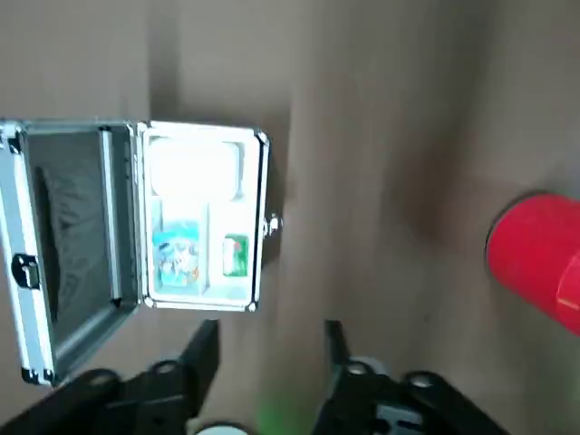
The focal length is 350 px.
Which is farther out, the spot at pixel (382, 401) or the green-and-white packet @ (236, 256)? Answer: The green-and-white packet @ (236, 256)
Find the distance between the spot at pixel (180, 169) and the camera. (in millimetres) Roughly is fine. Answer: 445 millimetres
Tell me the distance from the viewpoint to the spot at pixel (352, 27). (in millimetres) Roughly is fine. Answer: 512 millimetres
Looking at this photo, what's the depth of the spot at pixel (337, 279)? (in millimetres) Roughly is fine. Answer: 630 millimetres
